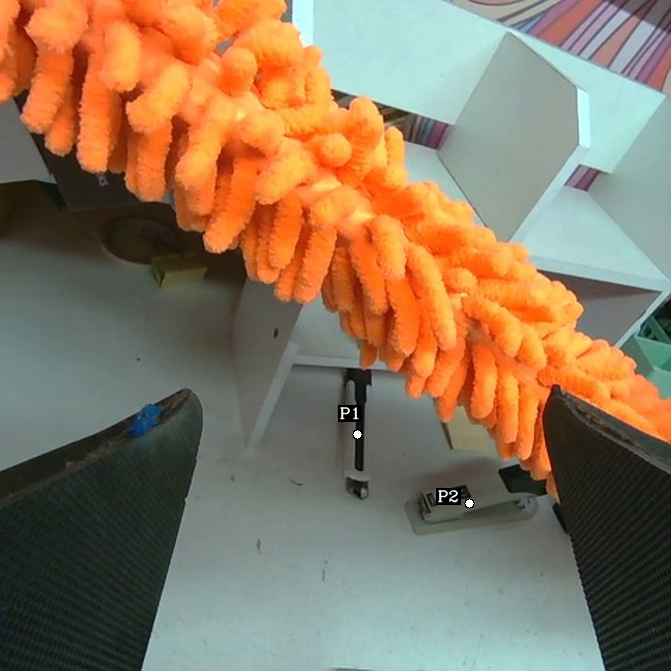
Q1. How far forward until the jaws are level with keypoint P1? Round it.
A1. 7 in

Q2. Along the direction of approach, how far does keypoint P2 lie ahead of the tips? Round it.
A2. 5 in

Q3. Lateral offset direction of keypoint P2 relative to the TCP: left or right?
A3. Right

